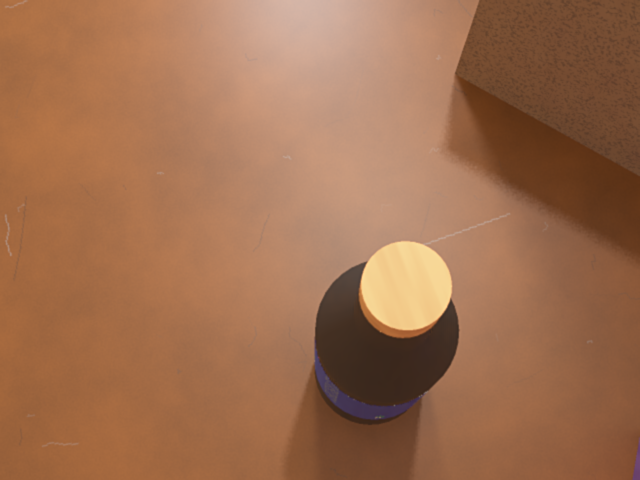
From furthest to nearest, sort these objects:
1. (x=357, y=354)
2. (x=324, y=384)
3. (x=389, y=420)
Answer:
(x=389, y=420) → (x=324, y=384) → (x=357, y=354)

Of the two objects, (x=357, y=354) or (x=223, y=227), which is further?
(x=223, y=227)

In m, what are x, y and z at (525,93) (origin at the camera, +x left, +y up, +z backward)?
(-0.114, 0.081, -0.593)

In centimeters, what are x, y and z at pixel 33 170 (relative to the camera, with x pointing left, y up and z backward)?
(16.2, 3.9, -60.4)

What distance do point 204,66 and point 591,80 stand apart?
0.220m

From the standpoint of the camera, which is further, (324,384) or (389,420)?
(389,420)

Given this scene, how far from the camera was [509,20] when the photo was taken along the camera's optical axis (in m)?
0.530

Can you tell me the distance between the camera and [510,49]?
0.557 m

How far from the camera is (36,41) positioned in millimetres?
623

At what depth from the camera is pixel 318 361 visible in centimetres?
47.1

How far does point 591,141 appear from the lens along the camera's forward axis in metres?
0.601

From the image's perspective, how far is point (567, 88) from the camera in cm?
56.1

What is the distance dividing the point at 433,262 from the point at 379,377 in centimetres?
8.0

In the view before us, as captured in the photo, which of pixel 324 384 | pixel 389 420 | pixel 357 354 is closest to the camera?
pixel 357 354

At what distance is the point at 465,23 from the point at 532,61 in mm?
84

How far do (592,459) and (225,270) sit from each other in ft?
0.728

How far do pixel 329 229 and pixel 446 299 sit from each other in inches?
9.76

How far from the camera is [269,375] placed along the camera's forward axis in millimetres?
578

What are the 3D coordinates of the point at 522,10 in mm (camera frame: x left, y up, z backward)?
(-97, 110, -515)

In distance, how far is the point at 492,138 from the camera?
0.611 meters

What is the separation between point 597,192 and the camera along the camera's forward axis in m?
0.604

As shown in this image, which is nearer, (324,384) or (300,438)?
(324,384)

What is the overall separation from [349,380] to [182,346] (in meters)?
0.172
